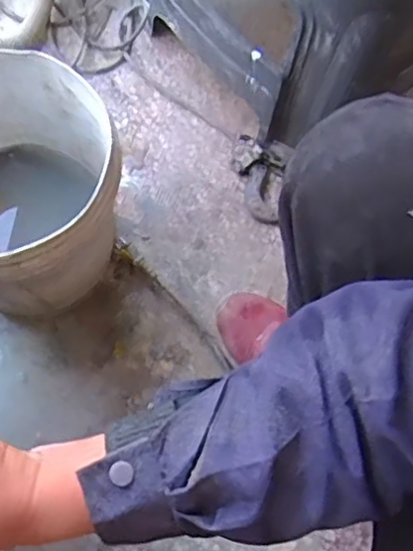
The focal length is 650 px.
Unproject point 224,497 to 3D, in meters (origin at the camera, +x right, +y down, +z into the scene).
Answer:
(0.010, 0.126, 0.377)

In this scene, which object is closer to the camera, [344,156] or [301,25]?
[344,156]

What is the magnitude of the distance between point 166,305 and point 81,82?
32.7 centimetres

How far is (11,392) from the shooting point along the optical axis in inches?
33.52

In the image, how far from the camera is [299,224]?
17.46 inches

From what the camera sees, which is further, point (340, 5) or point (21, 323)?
point (21, 323)

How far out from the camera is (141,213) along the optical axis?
94.7 cm

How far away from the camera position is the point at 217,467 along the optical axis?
375 mm

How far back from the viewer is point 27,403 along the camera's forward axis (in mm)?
849

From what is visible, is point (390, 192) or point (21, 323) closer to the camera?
point (390, 192)

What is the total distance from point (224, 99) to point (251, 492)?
0.758 metres

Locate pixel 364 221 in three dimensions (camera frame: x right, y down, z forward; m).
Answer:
(0.096, -0.033, 0.402)

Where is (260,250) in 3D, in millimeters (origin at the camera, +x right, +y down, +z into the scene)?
(76, -36, 935)

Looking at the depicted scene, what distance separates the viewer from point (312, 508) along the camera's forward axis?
0.396m

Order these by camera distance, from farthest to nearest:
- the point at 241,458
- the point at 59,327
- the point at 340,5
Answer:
the point at 59,327 → the point at 340,5 → the point at 241,458

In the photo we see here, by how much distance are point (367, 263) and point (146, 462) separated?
18.3cm

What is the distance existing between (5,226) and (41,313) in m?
0.123

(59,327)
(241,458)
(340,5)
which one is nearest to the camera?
(241,458)

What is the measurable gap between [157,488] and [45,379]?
504 millimetres

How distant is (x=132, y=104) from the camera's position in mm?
1013

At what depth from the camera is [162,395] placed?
1.613ft

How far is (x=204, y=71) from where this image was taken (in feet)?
3.373

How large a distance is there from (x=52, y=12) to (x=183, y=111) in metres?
0.280
